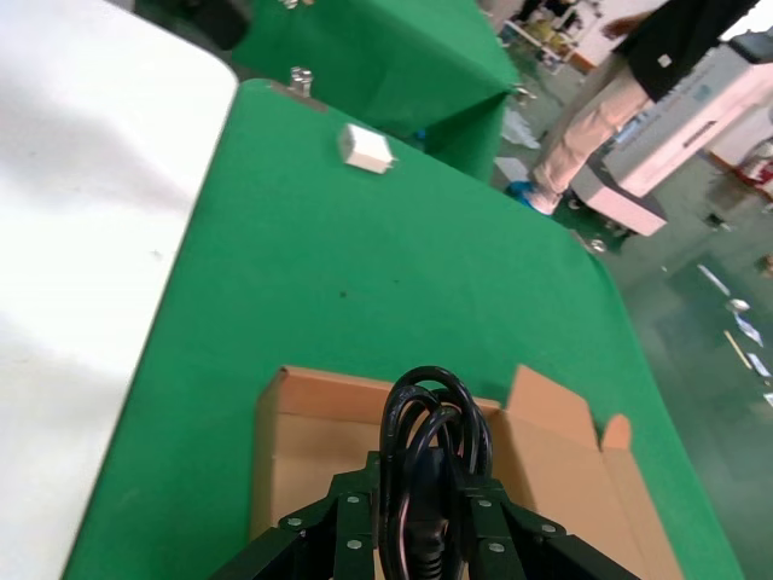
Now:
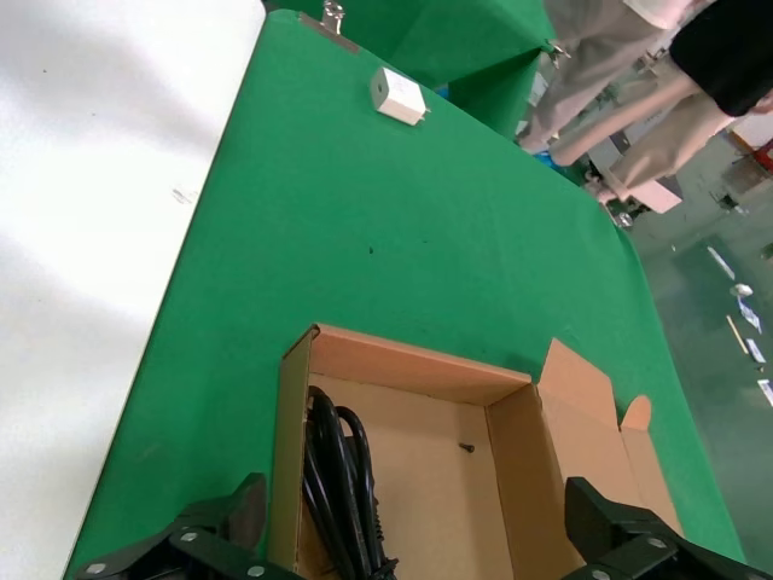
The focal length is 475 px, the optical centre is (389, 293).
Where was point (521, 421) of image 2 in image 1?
[493, 446]
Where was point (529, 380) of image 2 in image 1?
[498, 406]
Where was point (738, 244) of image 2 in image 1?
[729, 260]
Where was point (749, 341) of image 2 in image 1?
[751, 355]
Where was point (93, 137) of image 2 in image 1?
[75, 209]
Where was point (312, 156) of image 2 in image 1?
[283, 210]
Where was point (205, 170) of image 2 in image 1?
[182, 231]
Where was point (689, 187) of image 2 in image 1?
[673, 209]
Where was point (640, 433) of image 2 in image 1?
[622, 452]
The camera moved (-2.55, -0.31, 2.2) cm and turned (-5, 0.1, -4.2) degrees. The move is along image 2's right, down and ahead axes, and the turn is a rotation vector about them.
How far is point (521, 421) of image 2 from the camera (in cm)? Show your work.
Match in image 1: (493, 446)
Lens distortion: small
Corrected for the turn = (493, 446) rotated by (5, -0.1, 4.2) degrees = (480, 408)
Shift in x = 480 - 521 = -41 px
Pixels from centre = 480 - 389 = 91 px
Depth = (focal length * move right - pixels from centre * move ahead) / shift = (475 * (-2.55) - 91 * 2.2) / (-41) = (-1211.25 - 200.2) / (-41) = -1411.45 / (-41) = 34.4 cm
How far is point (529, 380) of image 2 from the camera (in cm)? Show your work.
Match in image 1: (498, 406)
Lens distortion: small
Corrected for the turn = (498, 406) rotated by (5, -0.1, 4.2) degrees = (488, 370)
Shift in x = 488 - 529 = -41 px
Pixels from centre = 488 - 389 = 99 px
Depth = (focal length * move right - pixels from centre * move ahead) / shift = (475 * (-2.55) - 99 * 2.2) / (-41) = (-1211.25 - 217.8) / (-41) = -1429.05 / (-41) = 34.9 cm
